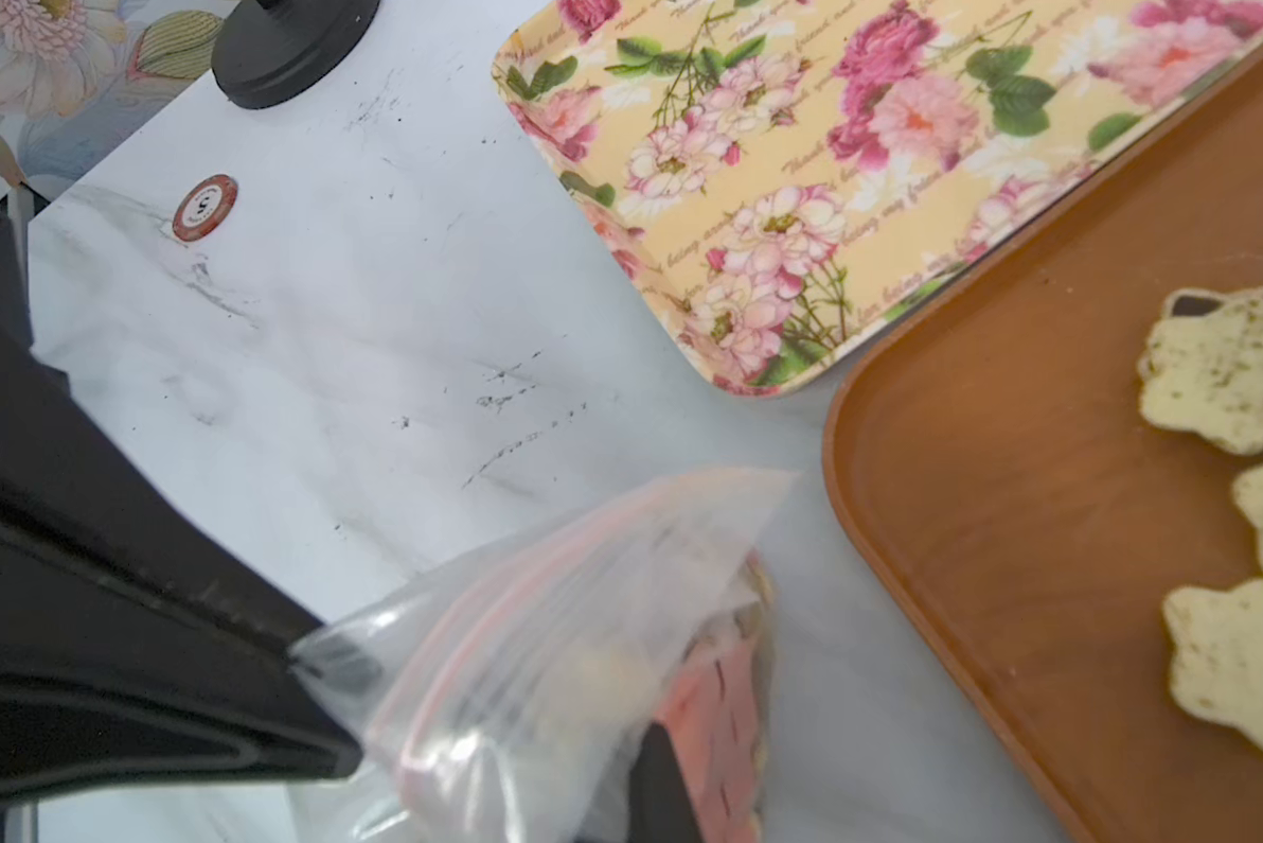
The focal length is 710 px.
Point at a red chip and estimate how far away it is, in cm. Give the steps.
Pixel: (203, 205)
Edge pixels: (176, 236), (234, 179)
Size in pixels = √((234 − 176)² + (236 − 179)²) = 81 px
Physical size ≈ 4.1 cm
Distance = focal length × physical size / size in pixels = 710 × 4.1 / 81 = 35.9 cm
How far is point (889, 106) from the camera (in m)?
0.24
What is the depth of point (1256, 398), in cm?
14.9
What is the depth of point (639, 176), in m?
0.27
